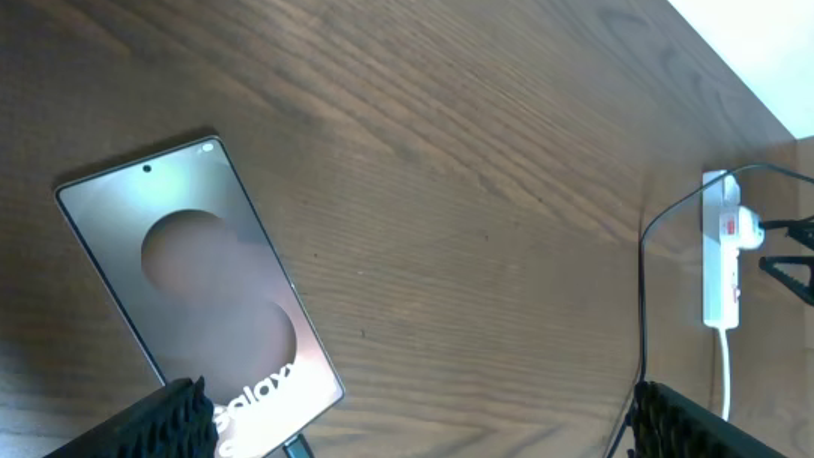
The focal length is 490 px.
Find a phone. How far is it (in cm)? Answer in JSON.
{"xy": [161, 213], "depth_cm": 23.1}
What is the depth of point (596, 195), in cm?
49.0
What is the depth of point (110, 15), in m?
0.23
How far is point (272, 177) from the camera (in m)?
0.28
